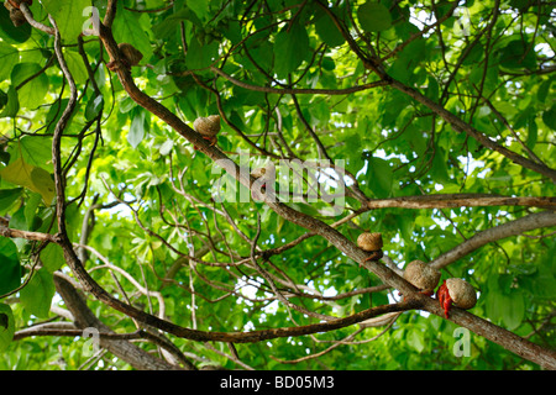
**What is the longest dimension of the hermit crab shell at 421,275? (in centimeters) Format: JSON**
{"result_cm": 5.1}

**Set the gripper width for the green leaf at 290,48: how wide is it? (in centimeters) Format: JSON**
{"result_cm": 6.6}

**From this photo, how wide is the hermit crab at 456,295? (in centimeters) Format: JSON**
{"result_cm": 5.3}

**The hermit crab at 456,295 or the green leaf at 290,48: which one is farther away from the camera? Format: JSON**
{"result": "green leaf"}

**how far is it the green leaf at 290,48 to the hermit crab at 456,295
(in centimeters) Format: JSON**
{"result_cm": 66.0}

